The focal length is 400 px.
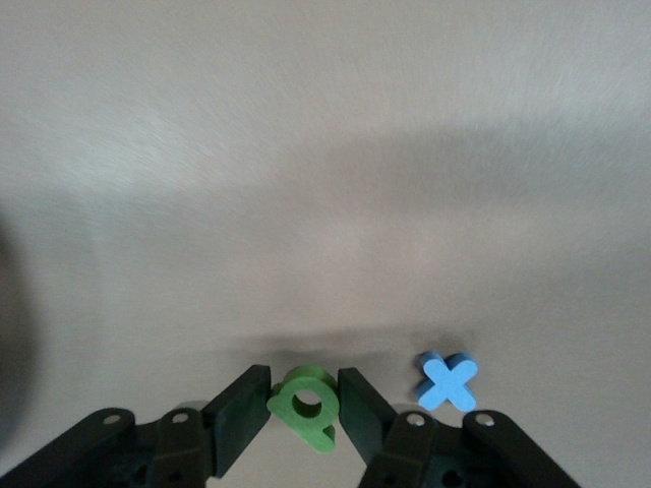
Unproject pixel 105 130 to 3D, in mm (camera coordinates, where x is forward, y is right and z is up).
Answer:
(155, -88, 47)

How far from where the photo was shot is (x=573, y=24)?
13.9 cm

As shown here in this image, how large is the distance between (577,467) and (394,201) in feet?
0.488

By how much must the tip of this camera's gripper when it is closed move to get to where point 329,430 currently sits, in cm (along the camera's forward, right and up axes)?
(-1.1, 1.0, -0.9)

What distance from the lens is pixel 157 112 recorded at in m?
0.152

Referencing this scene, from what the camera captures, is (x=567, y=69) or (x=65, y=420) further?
(x=65, y=420)

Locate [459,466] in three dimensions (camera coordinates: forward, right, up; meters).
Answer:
(0.103, 0.034, -0.057)

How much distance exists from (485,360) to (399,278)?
53 millimetres

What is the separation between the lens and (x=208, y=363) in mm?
174

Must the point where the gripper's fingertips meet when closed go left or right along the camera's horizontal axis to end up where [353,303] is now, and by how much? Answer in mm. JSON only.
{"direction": "right", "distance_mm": 21}

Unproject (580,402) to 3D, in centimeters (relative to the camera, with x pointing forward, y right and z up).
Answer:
(17.1, 11.0, -6.7)

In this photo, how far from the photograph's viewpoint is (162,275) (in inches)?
6.55

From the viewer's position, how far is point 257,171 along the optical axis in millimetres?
156

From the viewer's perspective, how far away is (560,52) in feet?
0.464

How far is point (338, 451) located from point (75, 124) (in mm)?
179

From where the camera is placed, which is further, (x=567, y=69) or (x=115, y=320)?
(x=115, y=320)

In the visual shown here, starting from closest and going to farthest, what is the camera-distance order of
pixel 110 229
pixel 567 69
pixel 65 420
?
1. pixel 567 69
2. pixel 110 229
3. pixel 65 420

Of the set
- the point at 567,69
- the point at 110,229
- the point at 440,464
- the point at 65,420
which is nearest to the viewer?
the point at 440,464

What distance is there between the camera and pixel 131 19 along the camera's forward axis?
0.145m

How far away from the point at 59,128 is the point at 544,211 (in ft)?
0.639

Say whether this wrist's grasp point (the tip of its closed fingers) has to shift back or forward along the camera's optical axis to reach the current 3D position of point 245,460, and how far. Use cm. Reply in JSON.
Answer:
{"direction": "forward", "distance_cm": 2.0}

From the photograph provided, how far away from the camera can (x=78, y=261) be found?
0.547ft

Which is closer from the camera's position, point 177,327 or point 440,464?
point 440,464

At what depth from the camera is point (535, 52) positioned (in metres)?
0.142

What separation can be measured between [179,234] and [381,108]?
0.095 meters

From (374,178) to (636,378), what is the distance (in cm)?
14.2

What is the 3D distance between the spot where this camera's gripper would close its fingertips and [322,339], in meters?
0.025
